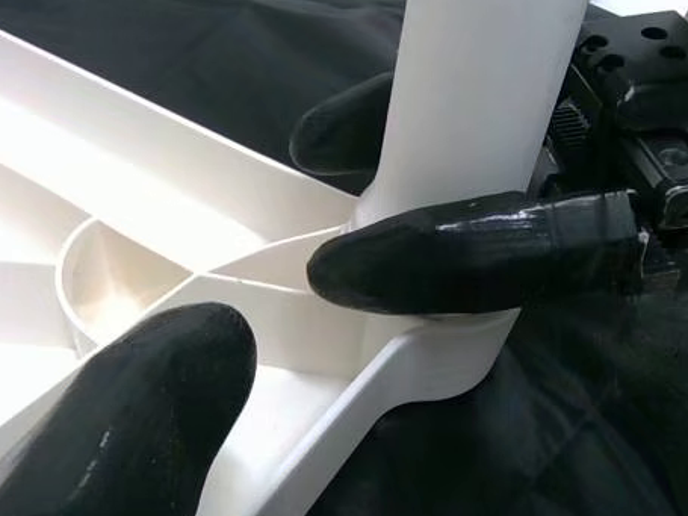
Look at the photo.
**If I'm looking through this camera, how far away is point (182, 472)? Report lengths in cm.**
7.0

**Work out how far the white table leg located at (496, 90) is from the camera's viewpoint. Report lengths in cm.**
12.2

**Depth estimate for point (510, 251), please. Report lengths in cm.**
11.5

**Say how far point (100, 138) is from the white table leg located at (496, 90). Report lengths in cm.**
15.4

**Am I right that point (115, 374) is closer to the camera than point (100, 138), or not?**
Yes.

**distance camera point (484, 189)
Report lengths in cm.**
12.7

